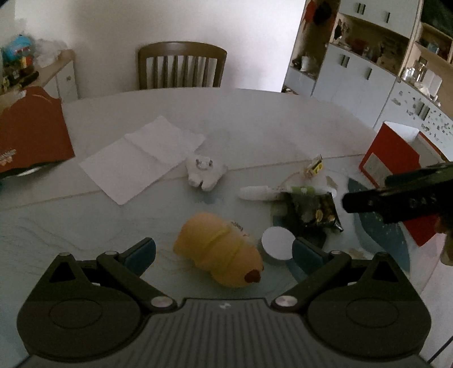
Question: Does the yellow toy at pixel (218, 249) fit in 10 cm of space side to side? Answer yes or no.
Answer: yes

